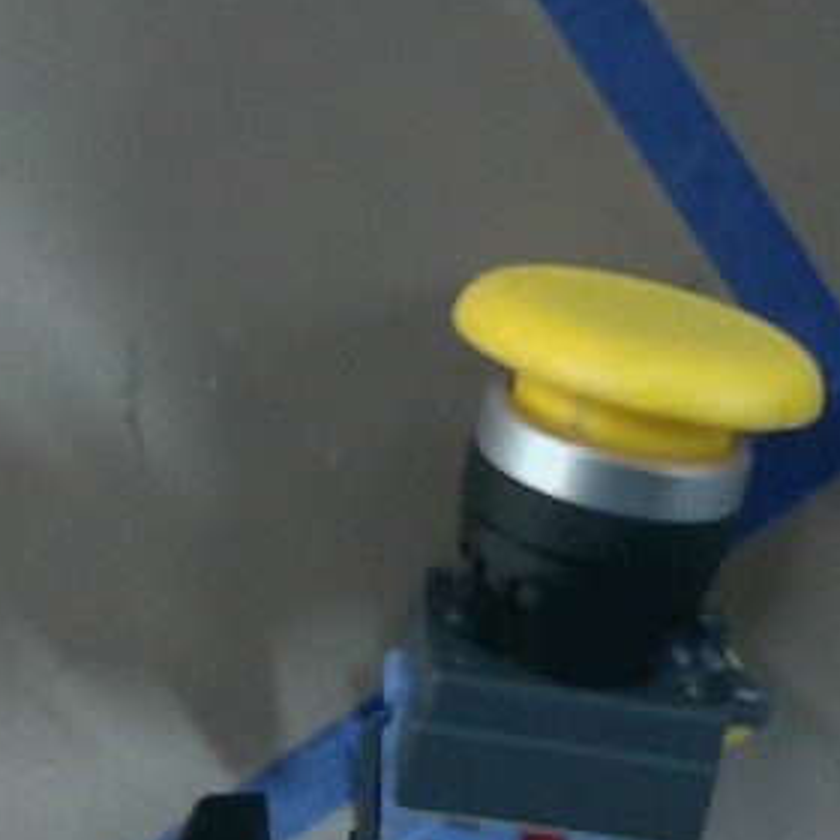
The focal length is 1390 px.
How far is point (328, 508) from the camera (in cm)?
16.4
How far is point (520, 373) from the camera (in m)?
0.140
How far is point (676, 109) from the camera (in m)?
0.160
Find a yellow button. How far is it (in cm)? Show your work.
Location: (643, 370)
Opposite edges: (456, 328), (819, 408)
Apparent span = sqrt((819 - 456)^2 + (408 - 328)^2) = 372 px
Real span ≈ 3.8 cm
Distance = focal length * real span / apparent span = 1390 * 3.8 / 372 = 14.2 cm
